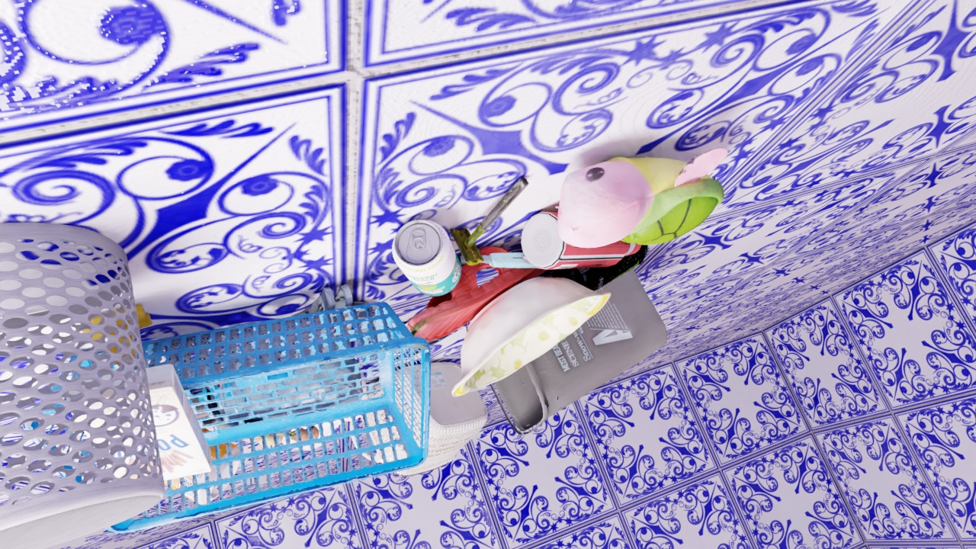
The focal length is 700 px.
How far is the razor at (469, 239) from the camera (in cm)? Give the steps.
Edge pixels: (453, 237), (528, 182)
True size across the line of sight ≈ 9.1 cm
Apparent size = sqrt((528 - 453)^2 + (237 - 182)^2) = 93 px
Distance from the camera = focal length * true size / apparent size = 700 * 9.1 / 93 = 68.5 cm
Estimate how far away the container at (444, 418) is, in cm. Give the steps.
Edge pixels: (453, 362), (415, 474)
True size across the line of sight ≈ 21.6 cm
Apparent size = sqrt((453 - 415)^2 + (474 - 362)^2) = 118 px
Distance from the camera = focal length * true size / apparent size = 700 * 21.6 / 118 = 128.1 cm
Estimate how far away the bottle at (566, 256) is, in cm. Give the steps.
Edge pixels: (531, 217), (630, 255)
True size across the line of sight ≈ 12.2 cm
Apparent size = sqrt((630 - 531)^2 + (255 - 217)^2) = 106 px
Distance from the camera = focal length * true size / apparent size = 700 * 12.2 / 106 = 80.6 cm
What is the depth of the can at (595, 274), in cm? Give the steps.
Edge pixels: (542, 275), (647, 247)
True size across the line of sight ≈ 13.9 cm
Apparent size = sqrt((647 - 542)^2 + (275 - 247)^2) = 109 px
Distance from the camera = focal length * true size / apparent size = 700 * 13.9 / 109 = 89.3 cm
